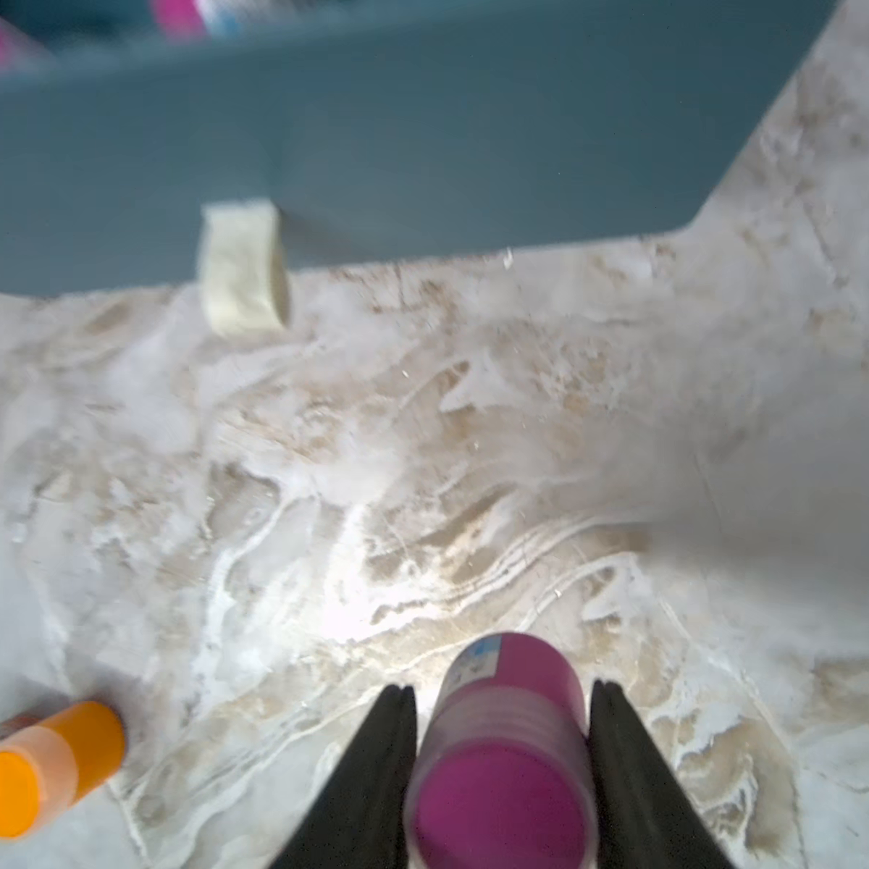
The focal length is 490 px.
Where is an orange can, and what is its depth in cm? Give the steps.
Pixel: (57, 758)
Endpoints: (24, 728), (71, 805)
Apparent size = sqrt((71 - 24)**2 + (805 - 728)**2) = 90 px
Real size ~ 3.3 cm
Depth = focal length * real size / apparent size = 490 * 3.3 / 90 = 18.0 cm
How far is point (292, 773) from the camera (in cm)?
20.0
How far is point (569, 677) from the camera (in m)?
0.091
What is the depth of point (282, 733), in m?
0.201
